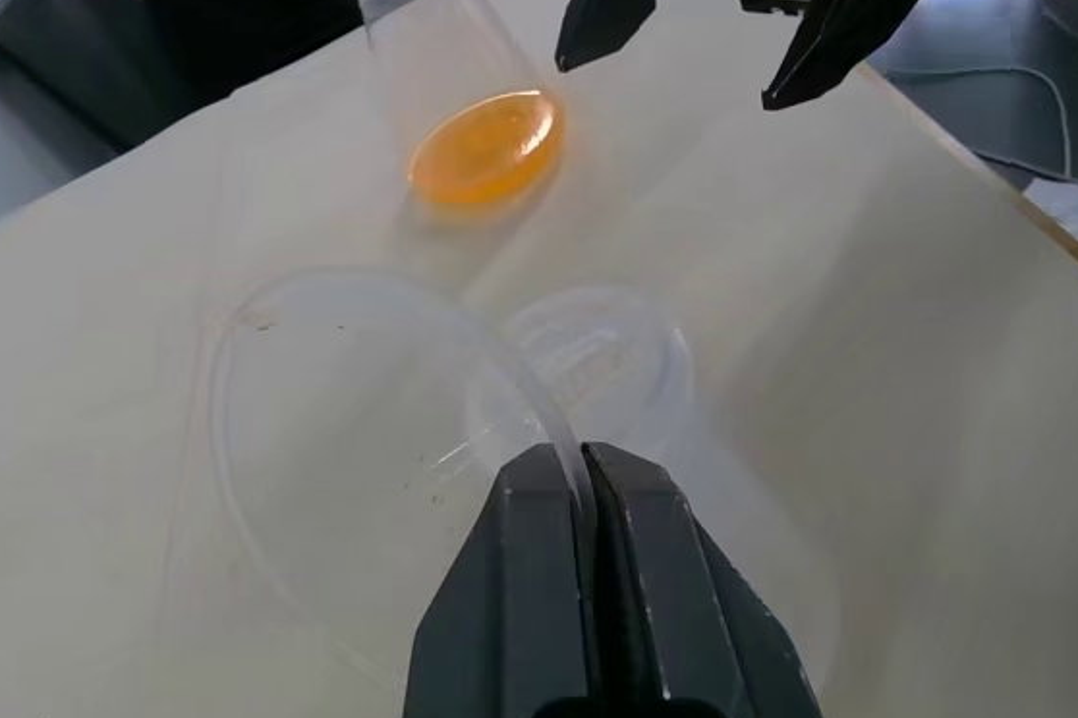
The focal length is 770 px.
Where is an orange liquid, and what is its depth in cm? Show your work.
Position in the image: (491, 149)
Edges: (422, 194), (561, 107)
Size in pixels = sqrt((561 - 422)^2 + (194 - 107)^2) = 164 px
Actual size: about 9.2 cm
Distance from the camera = focal length * actual size / size in pixels = 770 * 9.2 / 164 = 43.2 cm
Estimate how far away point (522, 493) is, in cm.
7.6
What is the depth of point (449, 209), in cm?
42.2
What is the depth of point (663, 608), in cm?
6.5
